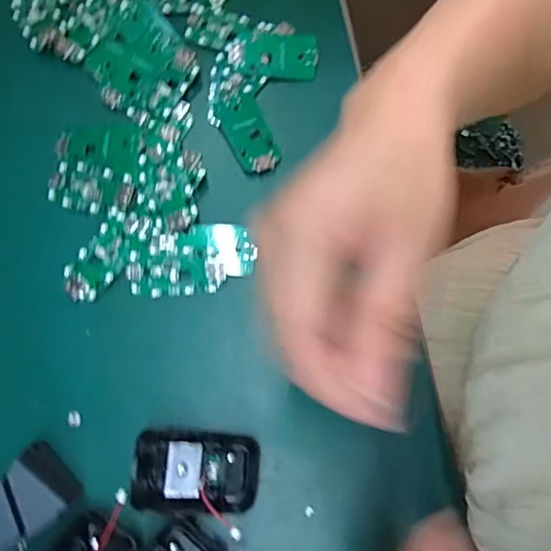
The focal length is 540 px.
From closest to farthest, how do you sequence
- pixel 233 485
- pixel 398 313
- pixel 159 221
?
pixel 398 313 → pixel 233 485 → pixel 159 221

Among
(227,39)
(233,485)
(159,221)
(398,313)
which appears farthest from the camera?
(227,39)

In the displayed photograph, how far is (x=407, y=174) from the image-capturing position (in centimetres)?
17.9

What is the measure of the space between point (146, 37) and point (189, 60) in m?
0.040

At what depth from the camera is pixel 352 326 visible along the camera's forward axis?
0.567ft

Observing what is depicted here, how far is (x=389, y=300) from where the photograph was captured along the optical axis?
17.5 centimetres

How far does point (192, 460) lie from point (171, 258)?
12.8 centimetres

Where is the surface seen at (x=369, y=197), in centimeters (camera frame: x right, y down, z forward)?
(3.0, -2.5, 17.5)

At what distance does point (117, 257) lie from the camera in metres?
0.359

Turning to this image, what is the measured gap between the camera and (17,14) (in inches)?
16.56

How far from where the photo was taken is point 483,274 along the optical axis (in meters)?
0.376

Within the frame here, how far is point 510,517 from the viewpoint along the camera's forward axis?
222 millimetres

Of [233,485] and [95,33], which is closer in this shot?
[233,485]

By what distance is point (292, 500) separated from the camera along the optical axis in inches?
12.62

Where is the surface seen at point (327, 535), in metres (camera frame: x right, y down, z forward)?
(0.030, 0.151, 0.313)

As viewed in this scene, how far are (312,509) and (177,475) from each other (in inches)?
3.23

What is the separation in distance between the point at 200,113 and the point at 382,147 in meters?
0.239

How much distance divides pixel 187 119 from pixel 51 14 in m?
0.141

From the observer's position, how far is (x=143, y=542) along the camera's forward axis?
0.300m

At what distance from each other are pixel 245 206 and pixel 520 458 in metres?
0.236

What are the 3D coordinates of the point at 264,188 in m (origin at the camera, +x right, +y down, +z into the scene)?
(-0.008, -0.061, 0.380)

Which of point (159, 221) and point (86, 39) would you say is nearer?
point (159, 221)

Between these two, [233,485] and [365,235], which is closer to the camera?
[365,235]
